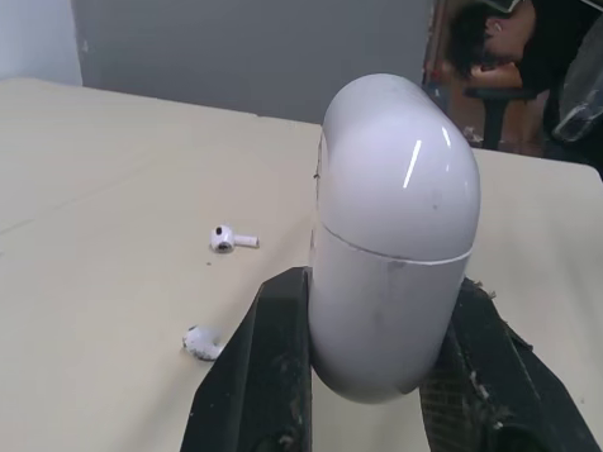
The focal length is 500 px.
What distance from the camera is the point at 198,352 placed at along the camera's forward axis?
0.702ft

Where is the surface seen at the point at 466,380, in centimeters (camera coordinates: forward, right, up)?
(6.2, 2.1, -2.0)

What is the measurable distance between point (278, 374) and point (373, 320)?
0.014 m

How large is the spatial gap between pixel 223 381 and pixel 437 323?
0.029 metres

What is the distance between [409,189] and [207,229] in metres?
0.282

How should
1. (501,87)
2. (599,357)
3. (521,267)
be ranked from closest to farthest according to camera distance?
(501,87)
(599,357)
(521,267)

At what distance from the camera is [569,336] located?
0.247 meters

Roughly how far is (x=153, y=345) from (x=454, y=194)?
195 millimetres

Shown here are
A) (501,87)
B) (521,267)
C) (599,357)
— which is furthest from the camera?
(521,267)

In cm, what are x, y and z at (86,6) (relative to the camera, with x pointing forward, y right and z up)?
(78.8, -33.1, 33.8)

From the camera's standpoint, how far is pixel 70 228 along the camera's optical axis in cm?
32.5

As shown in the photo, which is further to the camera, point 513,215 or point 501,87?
point 513,215

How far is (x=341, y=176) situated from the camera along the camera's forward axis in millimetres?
64

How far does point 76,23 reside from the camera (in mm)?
804

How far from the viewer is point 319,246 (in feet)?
0.228

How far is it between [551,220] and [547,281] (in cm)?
10.6

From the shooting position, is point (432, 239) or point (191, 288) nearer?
point (432, 239)

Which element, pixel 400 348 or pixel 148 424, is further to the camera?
pixel 148 424

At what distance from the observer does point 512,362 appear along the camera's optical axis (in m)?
0.063

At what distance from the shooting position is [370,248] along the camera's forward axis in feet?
0.202

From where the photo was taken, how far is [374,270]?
0.062m

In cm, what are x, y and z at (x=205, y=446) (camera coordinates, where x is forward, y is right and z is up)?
(5.8, -1.1, -2.6)

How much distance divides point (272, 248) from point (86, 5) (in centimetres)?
66.9
